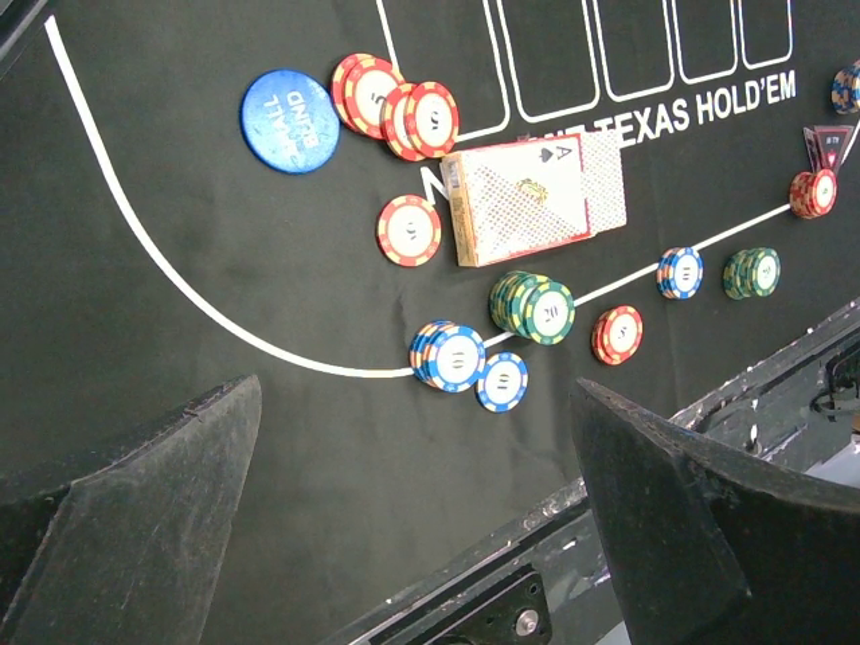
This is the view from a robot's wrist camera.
what depth is the red-and-cream round chip at 410,225 at
A rough figure will do. -> roughly 0.30 meters
Grasp planning: width of the blue disc at 290,124? A rough figure will do. -> roughly 0.05 meters
distance from camera to the blue disc at 290,124? A rough figure will do. -> roughly 0.26 meters
